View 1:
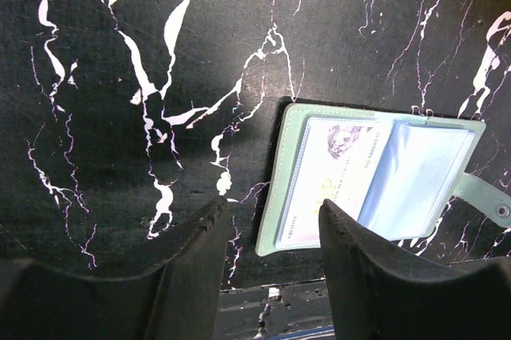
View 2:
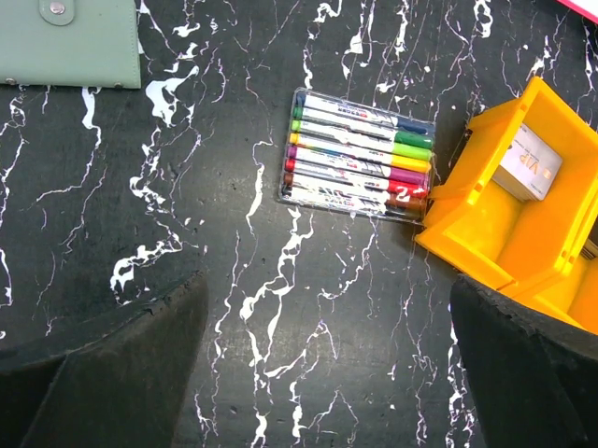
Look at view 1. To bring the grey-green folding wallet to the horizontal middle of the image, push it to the left.
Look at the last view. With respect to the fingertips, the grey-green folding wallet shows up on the left side of the frame.
